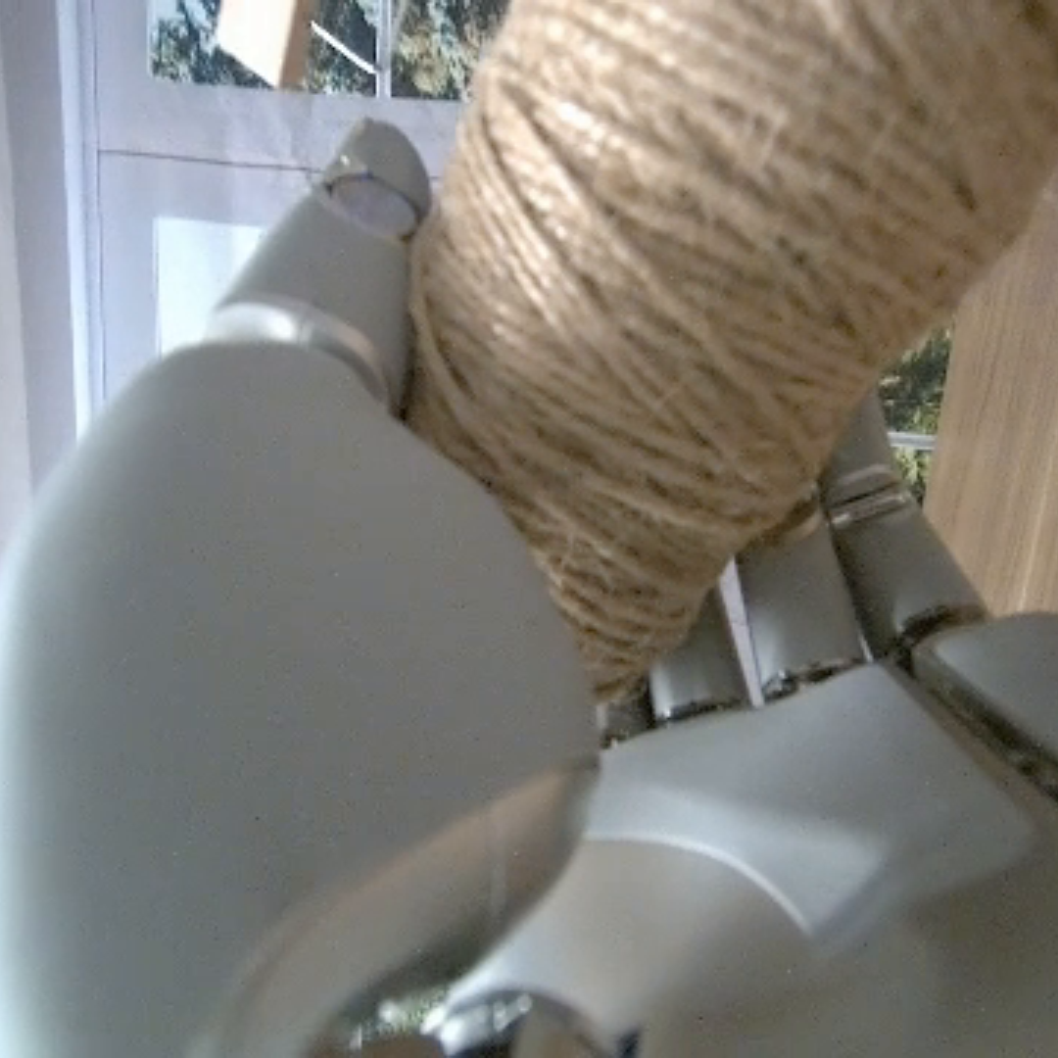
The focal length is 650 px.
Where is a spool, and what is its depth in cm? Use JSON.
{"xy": [718, 265], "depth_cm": 6.6}
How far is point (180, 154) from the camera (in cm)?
55.8
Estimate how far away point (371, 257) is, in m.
0.08
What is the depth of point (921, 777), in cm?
5.9
